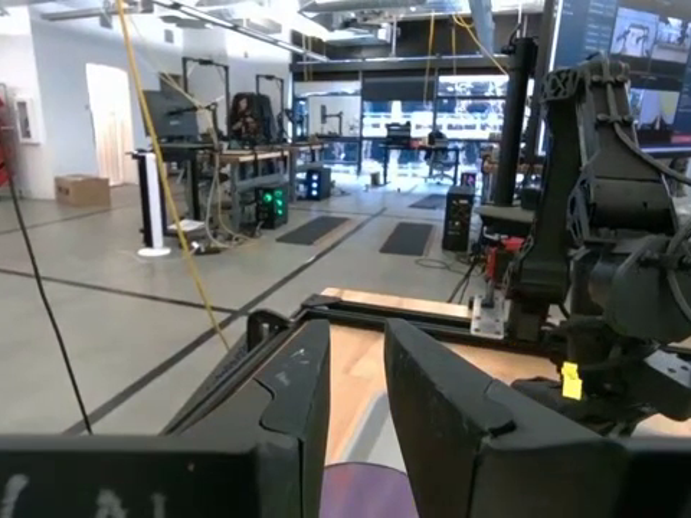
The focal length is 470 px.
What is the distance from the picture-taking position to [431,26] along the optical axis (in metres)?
5.558

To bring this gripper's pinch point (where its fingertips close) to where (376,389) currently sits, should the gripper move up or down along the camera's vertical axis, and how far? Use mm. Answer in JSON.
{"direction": "down", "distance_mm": 156}

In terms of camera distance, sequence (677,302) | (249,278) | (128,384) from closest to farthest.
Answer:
(677,302)
(128,384)
(249,278)

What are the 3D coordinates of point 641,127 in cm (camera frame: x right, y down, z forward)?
(72.7, -32.5, 119.9)

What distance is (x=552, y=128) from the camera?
0.622 meters

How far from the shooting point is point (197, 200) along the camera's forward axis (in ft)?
14.106

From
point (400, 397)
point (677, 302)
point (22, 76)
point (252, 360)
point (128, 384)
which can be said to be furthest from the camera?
point (22, 76)

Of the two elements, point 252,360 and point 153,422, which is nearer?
point 252,360

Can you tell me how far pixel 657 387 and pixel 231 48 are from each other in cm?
595.4

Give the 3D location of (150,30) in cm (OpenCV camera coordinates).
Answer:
(-222.3, -259.7, 513.8)

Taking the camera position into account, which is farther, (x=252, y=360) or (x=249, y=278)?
(x=249, y=278)

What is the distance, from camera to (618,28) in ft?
3.449

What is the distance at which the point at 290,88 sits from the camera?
5.866 meters

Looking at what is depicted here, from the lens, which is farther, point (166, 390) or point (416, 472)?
point (166, 390)

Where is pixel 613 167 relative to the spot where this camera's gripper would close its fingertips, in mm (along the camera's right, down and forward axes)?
(252, -107, 350)

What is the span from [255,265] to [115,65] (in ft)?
12.013

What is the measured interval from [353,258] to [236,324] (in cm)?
150.8

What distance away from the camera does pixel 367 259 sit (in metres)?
3.925

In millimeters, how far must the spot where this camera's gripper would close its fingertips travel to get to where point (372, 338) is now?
684

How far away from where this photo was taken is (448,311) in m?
0.869

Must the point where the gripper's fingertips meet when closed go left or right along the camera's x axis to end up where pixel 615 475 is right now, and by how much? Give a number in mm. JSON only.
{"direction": "right", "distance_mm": 19}

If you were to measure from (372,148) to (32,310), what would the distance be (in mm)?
4215

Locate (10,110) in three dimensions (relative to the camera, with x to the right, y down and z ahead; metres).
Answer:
(-3.864, -1.722, 5.070)

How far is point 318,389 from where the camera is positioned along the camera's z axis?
0.076m

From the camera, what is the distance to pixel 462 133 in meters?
5.669

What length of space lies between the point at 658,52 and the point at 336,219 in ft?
13.686

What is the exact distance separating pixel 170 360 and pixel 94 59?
470.4 cm
